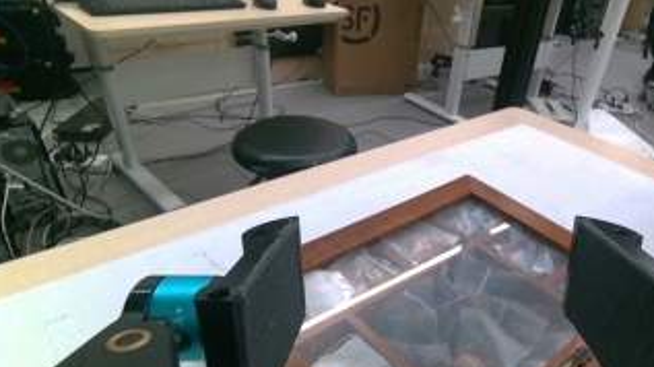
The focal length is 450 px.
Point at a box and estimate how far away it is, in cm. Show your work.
Pixel: (372, 40)
Edge pixels: (322, 45), (417, 45)
Size in the image = 417 - 322 = 95 px
Real size ≈ 55.3 cm
Distance = focal length * real size / size in the image = 450 * 55.3 / 95 = 261.9 cm
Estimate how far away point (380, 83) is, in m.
2.696
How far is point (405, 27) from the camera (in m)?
2.555
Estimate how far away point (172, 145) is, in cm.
197.2
